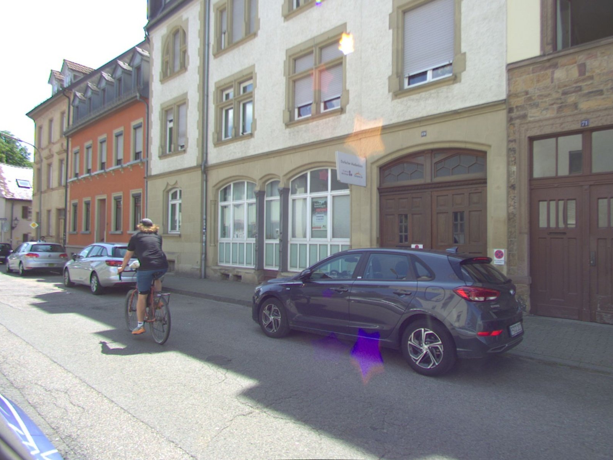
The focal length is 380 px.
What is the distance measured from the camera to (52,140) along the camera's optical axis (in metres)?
29.3

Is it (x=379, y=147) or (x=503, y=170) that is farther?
(x=379, y=147)

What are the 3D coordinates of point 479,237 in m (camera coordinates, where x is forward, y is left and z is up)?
(7.97, -3.66, -0.15)

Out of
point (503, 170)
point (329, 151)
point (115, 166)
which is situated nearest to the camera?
point (503, 170)

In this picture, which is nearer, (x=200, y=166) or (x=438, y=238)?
(x=438, y=238)

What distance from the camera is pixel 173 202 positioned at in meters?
16.5

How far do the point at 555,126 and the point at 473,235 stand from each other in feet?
8.25

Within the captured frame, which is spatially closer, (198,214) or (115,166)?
(198,214)

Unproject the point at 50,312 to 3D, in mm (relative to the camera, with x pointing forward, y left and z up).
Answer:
(8459, 5500, -1717)

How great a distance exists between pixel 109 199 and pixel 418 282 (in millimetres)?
20434

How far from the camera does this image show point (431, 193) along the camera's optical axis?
28.5ft

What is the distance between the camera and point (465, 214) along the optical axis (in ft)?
26.8

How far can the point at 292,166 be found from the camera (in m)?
11.5

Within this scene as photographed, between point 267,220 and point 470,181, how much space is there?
6900 millimetres

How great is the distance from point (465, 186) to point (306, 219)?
15.8 ft

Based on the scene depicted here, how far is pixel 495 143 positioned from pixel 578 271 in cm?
279

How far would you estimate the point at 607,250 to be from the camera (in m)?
6.45

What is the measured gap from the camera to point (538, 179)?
7187mm

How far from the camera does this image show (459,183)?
8183 mm

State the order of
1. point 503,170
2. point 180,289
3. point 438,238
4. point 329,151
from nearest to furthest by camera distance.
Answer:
point 503,170 < point 438,238 < point 329,151 < point 180,289

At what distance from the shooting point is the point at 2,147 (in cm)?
4952

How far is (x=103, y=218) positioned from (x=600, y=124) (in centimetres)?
2346

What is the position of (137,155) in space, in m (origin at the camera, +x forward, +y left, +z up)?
(19.29, 8.35, 3.62)
